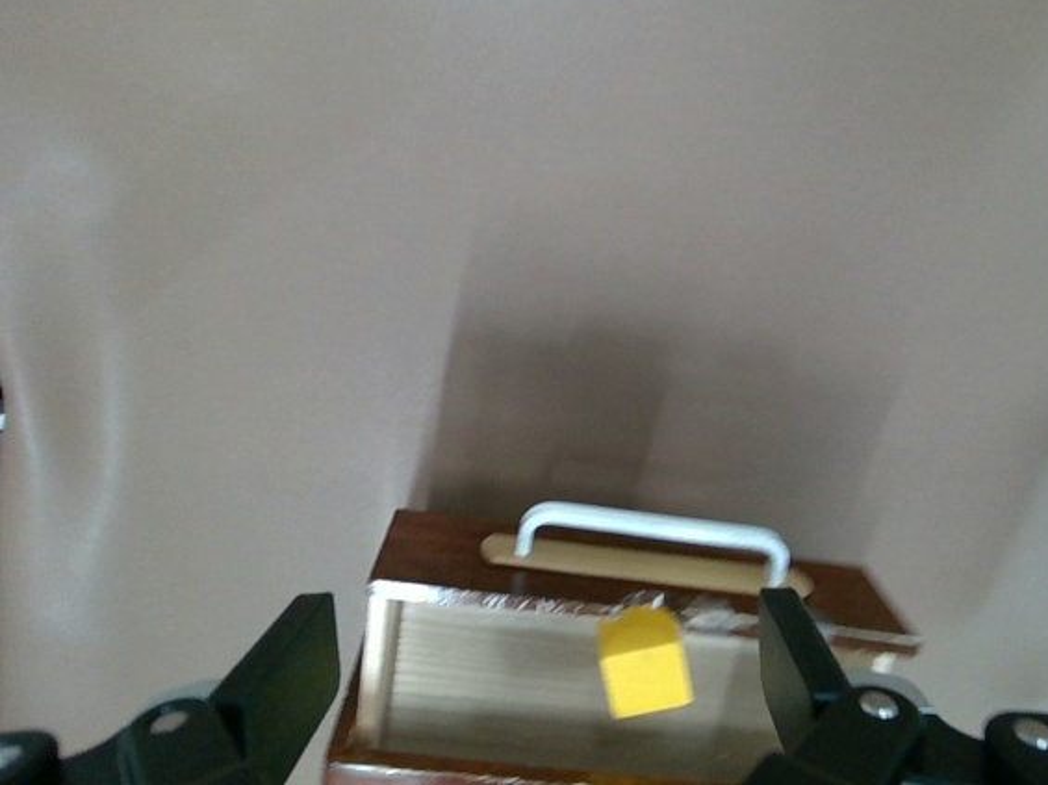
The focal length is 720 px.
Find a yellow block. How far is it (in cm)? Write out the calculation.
Pixel: (640, 650)
Edge pixels: (602, 668), (684, 651)
Apparent size = √((684 - 602)² + (668 - 651)²) = 84 px
True size ≈ 5.0 cm
Depth = focal length × true size / apparent size = 720 × 5.0 / 84 = 42.9 cm
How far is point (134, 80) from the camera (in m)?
0.458
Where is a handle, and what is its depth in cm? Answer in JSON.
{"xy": [657, 526], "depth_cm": 42.5}
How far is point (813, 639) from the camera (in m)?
0.126
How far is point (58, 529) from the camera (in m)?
0.560
